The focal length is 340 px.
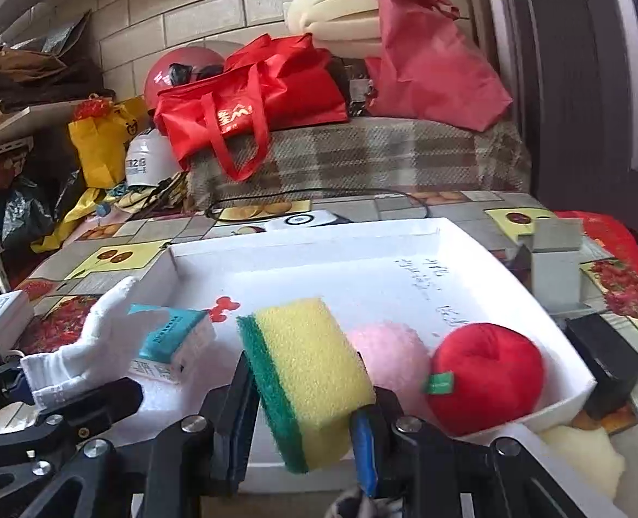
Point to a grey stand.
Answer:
[554, 259]

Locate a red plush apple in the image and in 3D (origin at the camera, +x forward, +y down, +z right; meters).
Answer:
(484, 372), at (0.140, 0.053, 0.080)

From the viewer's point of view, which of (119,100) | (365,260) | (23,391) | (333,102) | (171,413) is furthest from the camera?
(119,100)

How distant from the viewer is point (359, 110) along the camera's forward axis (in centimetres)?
73.0

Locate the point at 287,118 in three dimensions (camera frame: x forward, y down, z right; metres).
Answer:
(0.617, -0.275, -0.058)

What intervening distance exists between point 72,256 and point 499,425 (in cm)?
63.4

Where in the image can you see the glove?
(88, 352)

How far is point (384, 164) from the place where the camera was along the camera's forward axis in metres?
0.628

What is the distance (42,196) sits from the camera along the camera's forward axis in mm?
738

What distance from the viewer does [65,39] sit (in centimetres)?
67.4

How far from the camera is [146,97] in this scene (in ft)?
2.391

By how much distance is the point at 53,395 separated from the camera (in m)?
0.093

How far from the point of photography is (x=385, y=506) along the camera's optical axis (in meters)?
0.099

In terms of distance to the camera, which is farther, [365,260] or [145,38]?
[145,38]

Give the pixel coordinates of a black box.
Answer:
(604, 362)

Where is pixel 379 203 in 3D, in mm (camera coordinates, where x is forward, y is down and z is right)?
(520, -88, 95)

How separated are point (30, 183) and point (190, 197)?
605 mm

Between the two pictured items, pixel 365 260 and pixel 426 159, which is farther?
pixel 426 159

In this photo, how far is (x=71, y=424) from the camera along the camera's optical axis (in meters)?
0.088

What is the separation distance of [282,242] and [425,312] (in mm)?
156

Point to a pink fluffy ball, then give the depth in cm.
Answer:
[391, 357], 15.2 cm

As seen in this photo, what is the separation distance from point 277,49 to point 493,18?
0.511 metres
